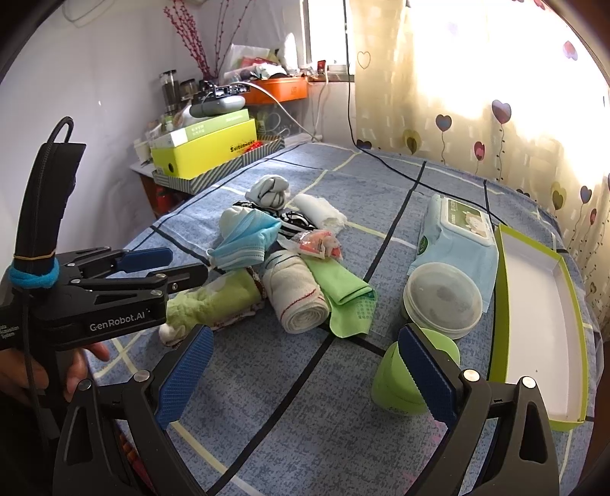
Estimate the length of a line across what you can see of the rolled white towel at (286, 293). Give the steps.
True span ≈ 4.4 cm
Opposite edges: (270, 303), (314, 278)
Span in pixels = √((314 - 270)² + (303 - 278)²) = 51 px
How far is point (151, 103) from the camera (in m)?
0.726
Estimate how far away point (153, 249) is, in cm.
18.8
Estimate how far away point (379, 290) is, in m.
0.238
